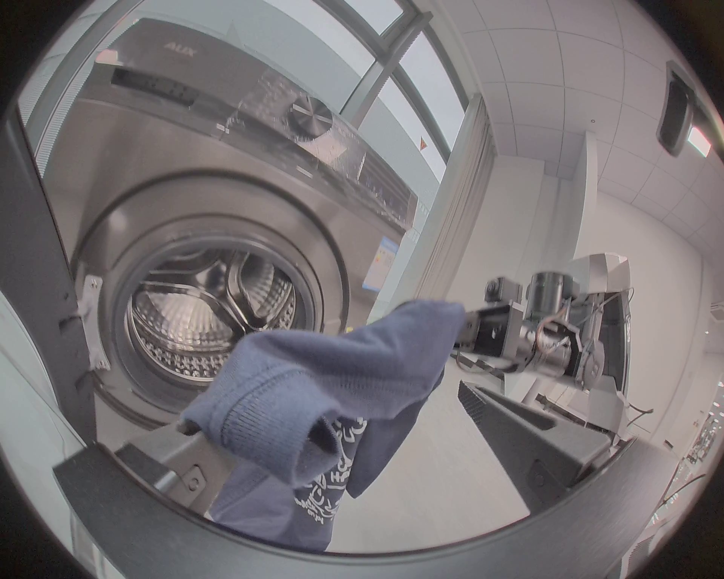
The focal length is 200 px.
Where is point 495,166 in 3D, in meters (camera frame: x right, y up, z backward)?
(1.811, 1.653, -2.053)

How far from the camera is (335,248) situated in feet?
1.03

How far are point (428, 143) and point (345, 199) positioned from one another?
169.5 cm

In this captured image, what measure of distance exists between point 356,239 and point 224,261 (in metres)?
0.35

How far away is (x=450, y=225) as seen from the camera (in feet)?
5.49

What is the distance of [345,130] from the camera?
0.24 meters

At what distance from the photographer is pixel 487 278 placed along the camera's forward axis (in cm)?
207.6

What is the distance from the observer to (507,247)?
197.3cm

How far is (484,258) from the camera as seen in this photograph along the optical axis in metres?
2.12

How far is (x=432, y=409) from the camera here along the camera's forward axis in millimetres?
1049

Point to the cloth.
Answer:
(302, 391)

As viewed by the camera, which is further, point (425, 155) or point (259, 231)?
point (425, 155)

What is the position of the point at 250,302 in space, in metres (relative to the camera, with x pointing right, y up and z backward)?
(-0.324, -0.041, -0.531)

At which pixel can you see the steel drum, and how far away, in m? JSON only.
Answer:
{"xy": [203, 310], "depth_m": 0.448}

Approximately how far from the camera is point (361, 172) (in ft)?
0.92

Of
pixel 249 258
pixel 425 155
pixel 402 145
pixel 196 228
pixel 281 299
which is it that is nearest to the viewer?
pixel 196 228

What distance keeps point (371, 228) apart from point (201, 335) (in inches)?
20.70

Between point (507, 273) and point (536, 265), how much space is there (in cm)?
36.5

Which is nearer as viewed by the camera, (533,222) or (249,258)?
(249,258)
